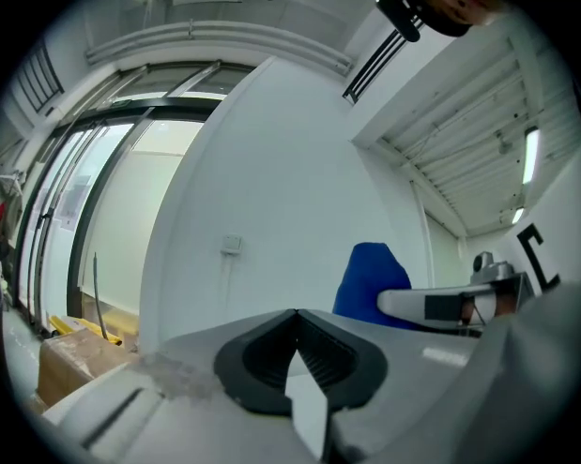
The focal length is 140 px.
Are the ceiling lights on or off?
The ceiling lights on the right are on.
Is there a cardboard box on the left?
Yes, there is.
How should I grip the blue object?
Close the jaws gently around its sides and lift it slowly.
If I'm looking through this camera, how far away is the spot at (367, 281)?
I'd estimate 12.9 centimeters.
